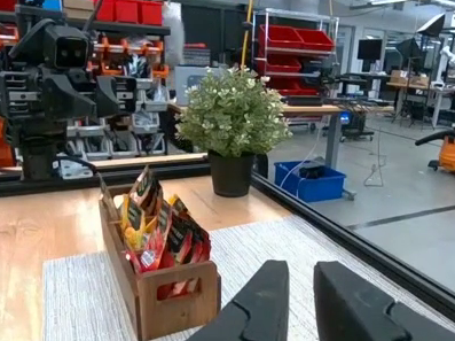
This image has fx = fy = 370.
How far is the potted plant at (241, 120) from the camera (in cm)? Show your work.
Actual size ≈ 15.1 cm
Edges: (208, 150), (275, 90)
Size in pixels = sqrt((275 - 208)^2 + (150 - 90)^2) = 90 px
Distance from the camera = focal length * actual size / size in pixels = 370 * 15.1 / 90 = 62.1 cm
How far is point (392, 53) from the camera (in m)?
5.214
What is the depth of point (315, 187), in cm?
311.6
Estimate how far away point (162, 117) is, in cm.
221.7
